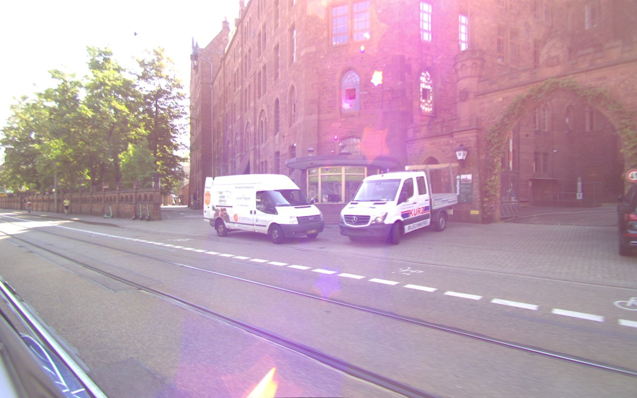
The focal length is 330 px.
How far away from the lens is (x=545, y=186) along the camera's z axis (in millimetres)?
24651

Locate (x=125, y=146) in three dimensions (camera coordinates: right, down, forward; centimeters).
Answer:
(-1980, -529, 3486)

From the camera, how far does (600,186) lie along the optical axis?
23688 mm

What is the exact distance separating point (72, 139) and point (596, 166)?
43.4 metres

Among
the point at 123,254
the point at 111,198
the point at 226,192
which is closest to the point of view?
the point at 123,254

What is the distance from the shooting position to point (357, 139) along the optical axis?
1859cm

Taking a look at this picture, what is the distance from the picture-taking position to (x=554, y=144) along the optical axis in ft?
78.3

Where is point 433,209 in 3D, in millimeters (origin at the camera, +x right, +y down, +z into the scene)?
(4399, 424, 12104)

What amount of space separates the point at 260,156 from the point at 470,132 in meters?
18.6

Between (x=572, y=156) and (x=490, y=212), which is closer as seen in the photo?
(x=490, y=212)

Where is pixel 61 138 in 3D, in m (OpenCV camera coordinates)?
(-25.03, -5.71, 32.86)

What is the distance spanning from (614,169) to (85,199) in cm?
4559

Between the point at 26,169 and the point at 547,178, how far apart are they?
246 feet

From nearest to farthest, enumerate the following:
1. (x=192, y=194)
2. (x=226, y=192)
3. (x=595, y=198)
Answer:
(x=226, y=192) < (x=595, y=198) < (x=192, y=194)

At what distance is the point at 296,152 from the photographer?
19962mm

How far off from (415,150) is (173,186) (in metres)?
34.0

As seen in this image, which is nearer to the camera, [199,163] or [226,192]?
[226,192]

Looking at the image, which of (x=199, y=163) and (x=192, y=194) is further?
(x=192, y=194)

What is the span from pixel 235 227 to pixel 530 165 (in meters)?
20.5

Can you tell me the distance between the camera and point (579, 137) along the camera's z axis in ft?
81.5

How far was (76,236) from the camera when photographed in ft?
48.8

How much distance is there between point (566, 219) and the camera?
14.6 m

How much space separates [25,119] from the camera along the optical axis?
5703cm
